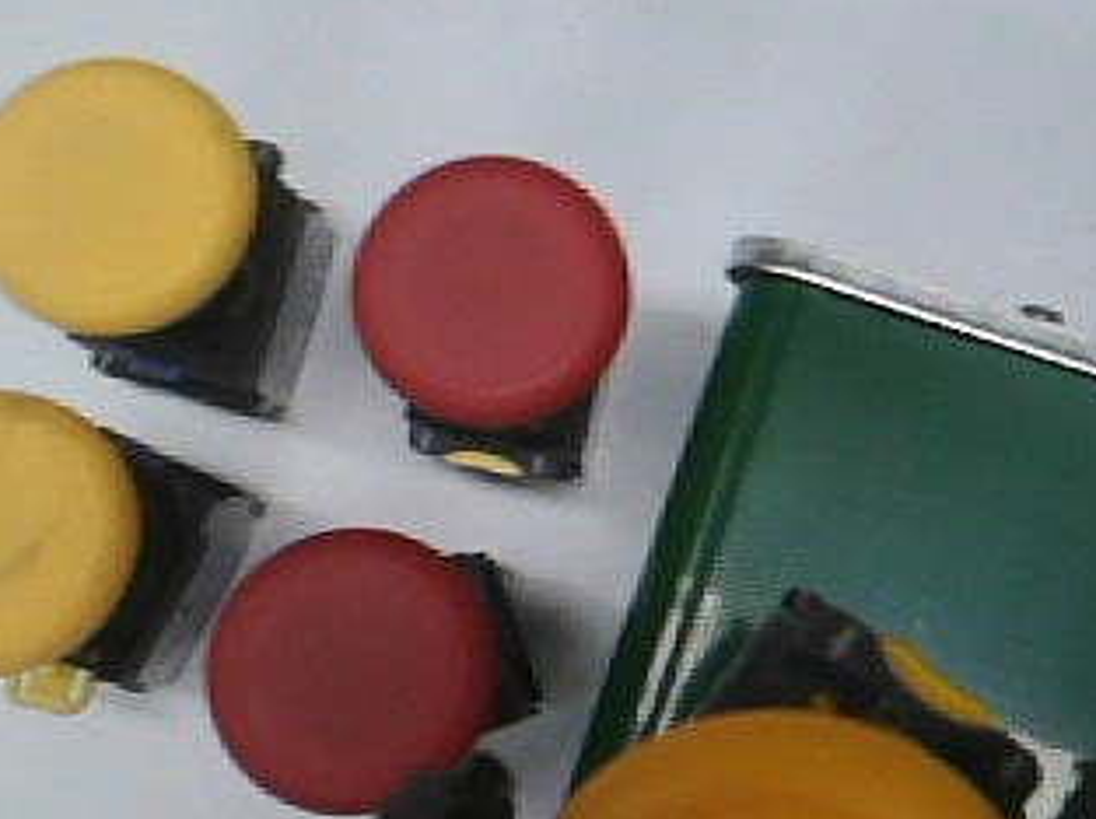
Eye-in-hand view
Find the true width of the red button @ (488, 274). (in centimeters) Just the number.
4
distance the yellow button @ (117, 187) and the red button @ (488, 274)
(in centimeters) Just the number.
5
